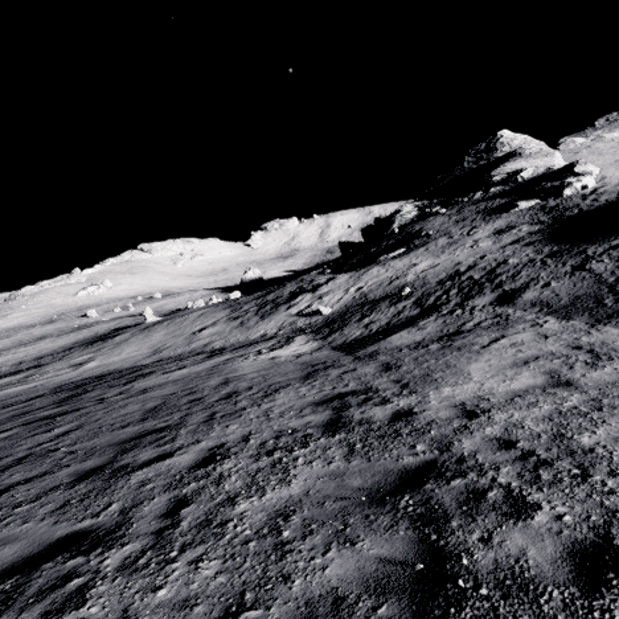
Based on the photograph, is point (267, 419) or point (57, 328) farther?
point (57, 328)

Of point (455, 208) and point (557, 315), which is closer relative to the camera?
point (557, 315)

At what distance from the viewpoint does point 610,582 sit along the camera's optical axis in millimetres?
3062

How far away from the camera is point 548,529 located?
3.72 metres

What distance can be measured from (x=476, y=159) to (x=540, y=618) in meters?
74.3

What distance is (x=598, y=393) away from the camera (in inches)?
283

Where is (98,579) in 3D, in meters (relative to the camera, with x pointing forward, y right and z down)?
(3.89, -2.01, 2.56)

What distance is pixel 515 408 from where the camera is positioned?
22.8ft

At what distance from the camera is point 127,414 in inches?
427

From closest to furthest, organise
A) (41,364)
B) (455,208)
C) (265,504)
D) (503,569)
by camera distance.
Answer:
1. (503,569)
2. (265,504)
3. (41,364)
4. (455,208)

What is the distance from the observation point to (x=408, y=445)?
603cm

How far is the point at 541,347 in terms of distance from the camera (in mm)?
10530

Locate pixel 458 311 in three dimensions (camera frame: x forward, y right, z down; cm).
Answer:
(1670, 554, 7)

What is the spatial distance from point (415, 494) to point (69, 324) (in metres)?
74.2

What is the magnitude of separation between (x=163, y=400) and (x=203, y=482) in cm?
675

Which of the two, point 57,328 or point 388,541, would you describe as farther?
point 57,328

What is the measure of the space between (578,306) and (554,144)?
6191 centimetres

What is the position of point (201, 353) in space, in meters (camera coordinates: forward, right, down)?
(21.50, -5.65, 2.30)

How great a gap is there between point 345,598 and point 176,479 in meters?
3.45

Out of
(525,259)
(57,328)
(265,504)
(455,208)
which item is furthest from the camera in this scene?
(57,328)

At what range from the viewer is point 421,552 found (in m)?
3.66

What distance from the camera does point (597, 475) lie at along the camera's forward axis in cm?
449

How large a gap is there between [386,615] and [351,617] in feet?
0.80
